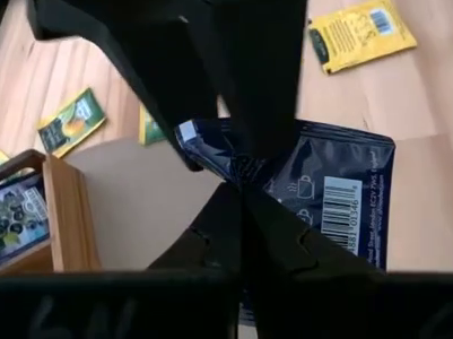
Moving sideways at a steady speed, the yellow tea packet at column 362, row 34 would exit the picture quickest by heading which way, left or right? right
If a point cloud filter discards everything nearer than a cutoff distance, which of the dark navy tea packet at column 328, row 198 or the yellow tea packet at column 362, row 34 could survive while the other is cut? the yellow tea packet
Rotating the image by a half turn, which half holds the yellow tea packet at column 362, row 34, left or right? left
If the photo is rotated 90 degrees clockwise, which ends up farther right: the yellow tea packet at column 362, row 34 or the dark navy tea packet at column 328, row 198? the yellow tea packet
With fake shallow focus locked on the nearest part of the scene, which of the yellow tea packet at column 362, row 34 or the dark navy tea packet at column 328, row 198 would look softer? the yellow tea packet
